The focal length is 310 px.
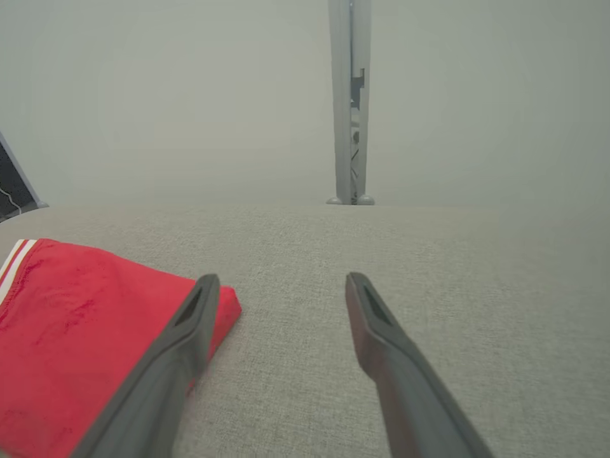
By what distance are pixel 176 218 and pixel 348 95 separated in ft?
1.369

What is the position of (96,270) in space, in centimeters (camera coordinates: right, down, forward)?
(-18.1, 3.5, 25.4)

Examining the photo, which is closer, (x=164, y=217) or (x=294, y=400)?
(x=294, y=400)

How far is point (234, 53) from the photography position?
641 millimetres

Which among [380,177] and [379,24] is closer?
[379,24]

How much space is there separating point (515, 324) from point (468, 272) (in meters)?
0.062

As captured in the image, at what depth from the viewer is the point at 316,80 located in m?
0.640

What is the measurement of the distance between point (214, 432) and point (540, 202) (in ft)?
2.459

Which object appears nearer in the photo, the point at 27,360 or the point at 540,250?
the point at 27,360

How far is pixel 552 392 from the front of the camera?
193mm

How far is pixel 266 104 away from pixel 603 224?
0.577m

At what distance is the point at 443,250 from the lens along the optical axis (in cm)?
32.6

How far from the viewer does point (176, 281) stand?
25.1 cm

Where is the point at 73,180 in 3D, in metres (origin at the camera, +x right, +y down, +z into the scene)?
(-0.696, -0.148, 0.889)

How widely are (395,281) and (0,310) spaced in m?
0.333

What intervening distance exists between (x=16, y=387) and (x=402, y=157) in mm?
695

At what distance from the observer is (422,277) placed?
289 millimetres

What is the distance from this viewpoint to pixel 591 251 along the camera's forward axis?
31.7 cm

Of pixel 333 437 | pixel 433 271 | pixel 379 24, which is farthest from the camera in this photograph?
pixel 379 24

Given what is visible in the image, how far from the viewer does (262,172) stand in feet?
2.497

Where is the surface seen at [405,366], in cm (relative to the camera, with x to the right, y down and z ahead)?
(2.3, 3.2, 7.2)

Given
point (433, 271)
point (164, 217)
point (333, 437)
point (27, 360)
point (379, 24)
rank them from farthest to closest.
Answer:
point (379, 24) > point (164, 217) > point (433, 271) > point (27, 360) > point (333, 437)

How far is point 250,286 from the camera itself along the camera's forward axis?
0.289 meters
